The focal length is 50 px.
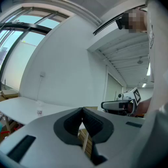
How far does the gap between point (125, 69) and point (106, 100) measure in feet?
6.075

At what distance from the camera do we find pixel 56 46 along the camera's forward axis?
0.858 meters

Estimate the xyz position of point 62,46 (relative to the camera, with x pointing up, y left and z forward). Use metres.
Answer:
(0.885, 0.498, 0.937)

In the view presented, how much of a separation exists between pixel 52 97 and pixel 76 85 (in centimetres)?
57.9

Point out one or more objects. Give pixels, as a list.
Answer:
- container (39, 112)

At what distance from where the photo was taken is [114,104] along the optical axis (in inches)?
6.01

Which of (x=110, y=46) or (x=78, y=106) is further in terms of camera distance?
(x=110, y=46)

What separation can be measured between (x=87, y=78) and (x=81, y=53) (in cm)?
72.5

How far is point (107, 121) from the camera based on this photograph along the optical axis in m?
0.051

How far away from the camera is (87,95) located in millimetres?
1296

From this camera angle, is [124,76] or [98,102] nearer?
[98,102]

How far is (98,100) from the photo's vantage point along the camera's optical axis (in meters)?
1.549

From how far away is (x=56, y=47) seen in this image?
0.866m

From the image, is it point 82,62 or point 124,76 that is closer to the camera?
point 82,62

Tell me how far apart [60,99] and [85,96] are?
63.3cm

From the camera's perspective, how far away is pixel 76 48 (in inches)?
45.37

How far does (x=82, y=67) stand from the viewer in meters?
1.230

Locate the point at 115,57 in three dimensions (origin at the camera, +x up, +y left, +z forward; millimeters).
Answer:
(1030, -1257, 1620)
